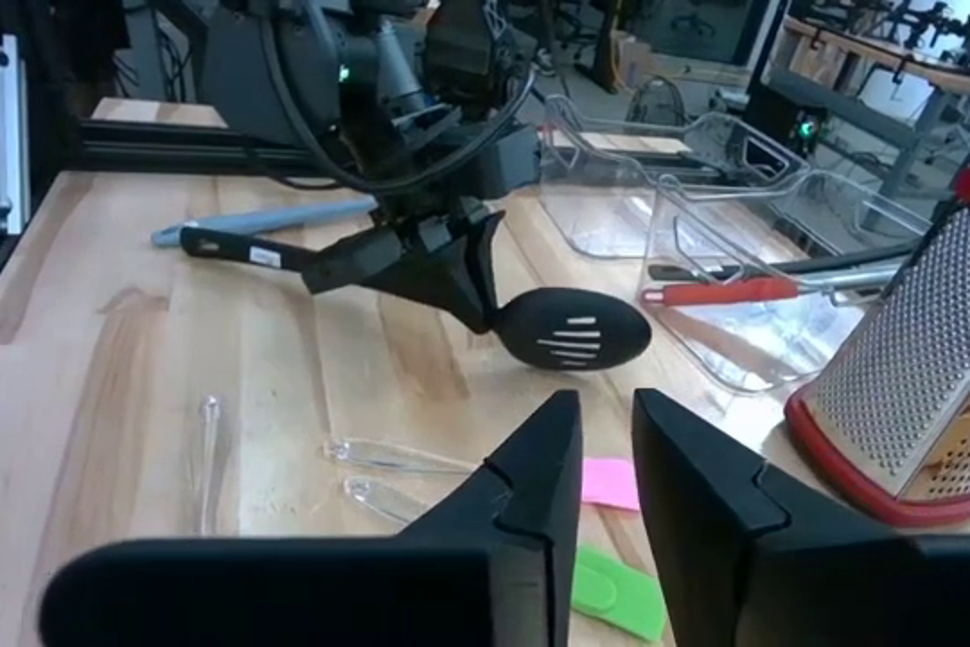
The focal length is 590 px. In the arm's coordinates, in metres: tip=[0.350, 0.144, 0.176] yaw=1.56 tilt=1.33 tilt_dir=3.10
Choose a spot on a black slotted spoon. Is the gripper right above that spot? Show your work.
Black slotted spoon: at (572, 331)
Where the gripper would land: below the picture
Error right in the picture ≈ 0.010 m
Error up in the picture ≈ 0.210 m
Picture right, in the arm's axes = (cos(yaw), sin(yaw)) = (cos(1.56), sin(1.56)) = (0.011, 1.000)
Picture up, in the arm's axes = (-sin(yaw), cos(yaw)) = (-1.000, 0.011)
Move = error right × picture right + error up × picture up = 0.010 × (0.011, 1.000) + 0.210 × (-1.000, 0.011) = (-0.210, 0.012) m
New position = tip + move = (0.350, 0.144) + (-0.210, 0.012) = (0.140, 0.156) m
Length of the move = √((-0.210)² + 0.012²) = 0.210 m
Lined up (within 0.02 m)? 0.210 ≥ 0.02, so no
